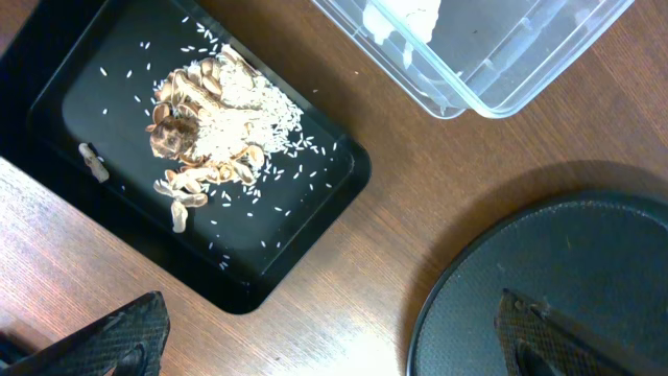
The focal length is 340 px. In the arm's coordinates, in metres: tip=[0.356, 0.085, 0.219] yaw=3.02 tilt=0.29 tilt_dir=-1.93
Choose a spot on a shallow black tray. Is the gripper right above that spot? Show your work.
Shallow black tray: at (79, 36)
Where the gripper would land: (317, 182)
Error right in the picture: about -0.199 m
Error up in the picture: about 0.126 m
Picture right, in the arm's axes = (cos(yaw), sin(yaw)) = (cos(3.02), sin(3.02)) = (-0.993, 0.121)
Picture up, in the arm's axes = (-sin(yaw), cos(yaw)) = (-0.121, -0.993)
Move = error right * picture right + error up * picture up = -0.199 * (-0.993, 0.121) + 0.126 * (-0.121, -0.993) = (0.182, -0.149) m
Target = tip + move = (0.356, 0.085) + (0.182, -0.149) = (0.538, -0.064) m
Length of the move = sqrt(0.182^2 + (-0.149)^2) = 0.235 m
Lined up (within 0.02 m)? 0.235 >= 0.02, so no
